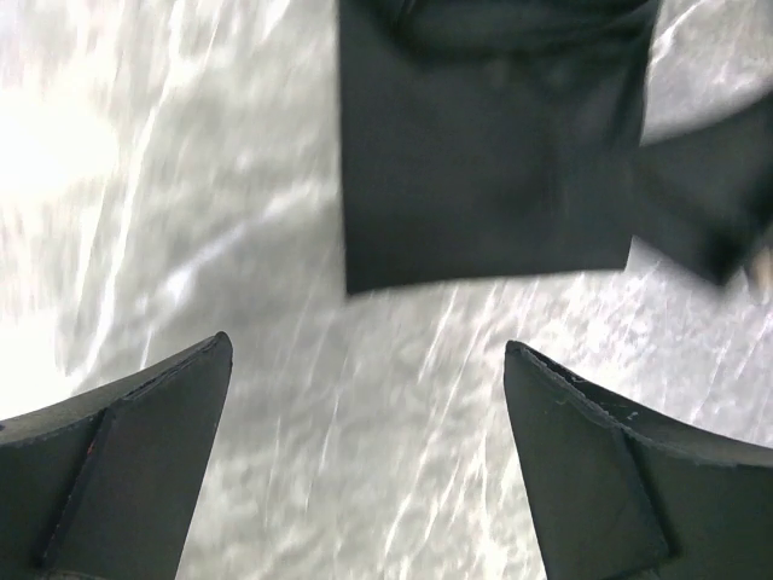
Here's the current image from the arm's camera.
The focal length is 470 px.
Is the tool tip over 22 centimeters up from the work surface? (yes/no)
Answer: No
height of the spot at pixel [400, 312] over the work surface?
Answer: 0.0 centimeters
